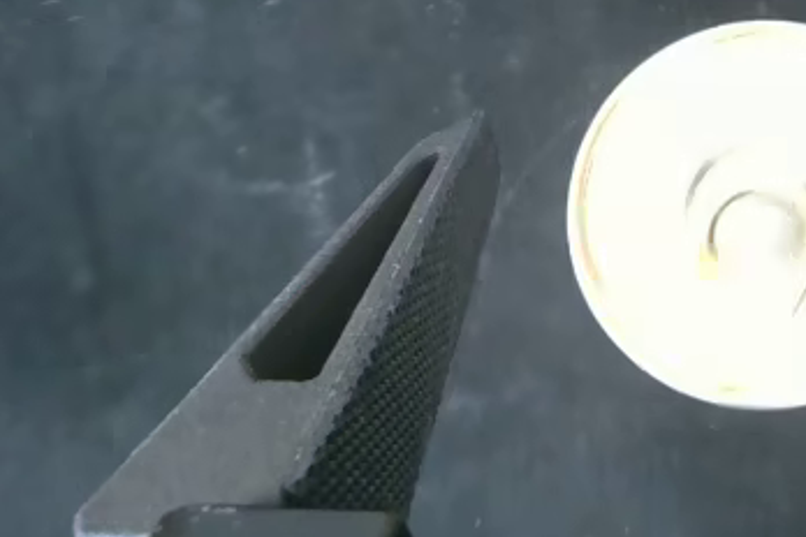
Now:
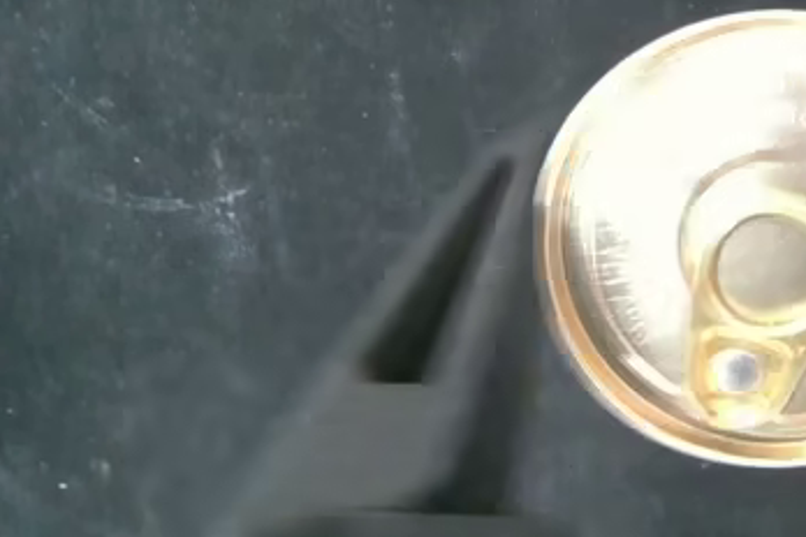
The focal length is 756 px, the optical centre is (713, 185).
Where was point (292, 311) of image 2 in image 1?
hidden
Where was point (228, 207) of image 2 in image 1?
[317, 189]
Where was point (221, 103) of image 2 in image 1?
[314, 101]
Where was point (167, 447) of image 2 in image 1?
hidden
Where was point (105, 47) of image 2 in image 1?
[222, 55]
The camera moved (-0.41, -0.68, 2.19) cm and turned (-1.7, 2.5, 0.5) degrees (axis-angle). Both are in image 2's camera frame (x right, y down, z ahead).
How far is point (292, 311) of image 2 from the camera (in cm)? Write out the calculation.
Match in image 1: hidden, so can't triangulate
Depth by eye: about 14.3 cm
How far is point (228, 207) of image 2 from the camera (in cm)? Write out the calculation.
Match in image 1: (317, 189)
Lens distortion: small
Without the rotation = (317, 189) rotated by (1.7, -2.5, -0.5) degrees = (274, 170)
Shift in x = 274 - 228 = 46 px
Pixels from centre = 274 - 713 = -439 px
Depth = (focal length * move right - pixels from centre * move ahead) / shift = (756 * (-0.41) - (-439) * 2.19) / 46 = (-309.96 - (-961.41)) / 46 = 651.45 / 46 = 14.2 cm
